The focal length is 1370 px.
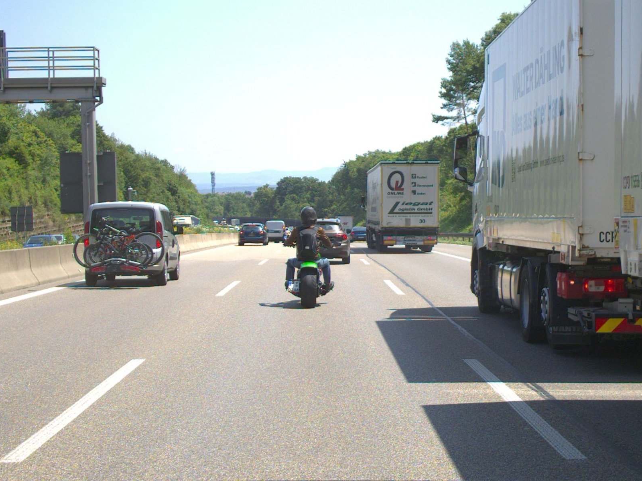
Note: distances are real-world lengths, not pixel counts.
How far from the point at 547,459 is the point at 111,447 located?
9.25ft

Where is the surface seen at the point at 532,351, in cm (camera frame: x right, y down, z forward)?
(238, 124, 1547)

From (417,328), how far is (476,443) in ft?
30.9

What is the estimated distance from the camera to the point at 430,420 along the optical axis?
10.3m

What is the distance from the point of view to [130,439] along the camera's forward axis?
9.41 meters

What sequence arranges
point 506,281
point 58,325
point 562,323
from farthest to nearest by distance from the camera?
1. point 506,281
2. point 58,325
3. point 562,323

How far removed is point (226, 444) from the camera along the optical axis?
9.20 m

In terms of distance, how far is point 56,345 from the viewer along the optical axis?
52.4 feet

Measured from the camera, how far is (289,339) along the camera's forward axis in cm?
1695

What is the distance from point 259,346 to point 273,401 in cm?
452

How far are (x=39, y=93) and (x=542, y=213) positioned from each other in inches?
1216

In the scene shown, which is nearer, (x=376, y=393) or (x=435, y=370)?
(x=376, y=393)

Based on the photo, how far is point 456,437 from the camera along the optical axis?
940 cm

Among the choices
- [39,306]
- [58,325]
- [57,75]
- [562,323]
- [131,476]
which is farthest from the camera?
[57,75]

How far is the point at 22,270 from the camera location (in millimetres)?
28296

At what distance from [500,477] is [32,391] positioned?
527 cm

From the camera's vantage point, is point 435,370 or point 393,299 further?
point 393,299

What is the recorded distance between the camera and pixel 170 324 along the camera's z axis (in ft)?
62.2

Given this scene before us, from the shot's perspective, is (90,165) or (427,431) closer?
(427,431)

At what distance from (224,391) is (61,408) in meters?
1.54

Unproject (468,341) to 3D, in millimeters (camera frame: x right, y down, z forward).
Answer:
(1791, 1220, 16751)

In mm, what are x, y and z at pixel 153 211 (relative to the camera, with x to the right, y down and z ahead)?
(-3506, -603, 28793)

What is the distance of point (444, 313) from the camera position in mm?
21305
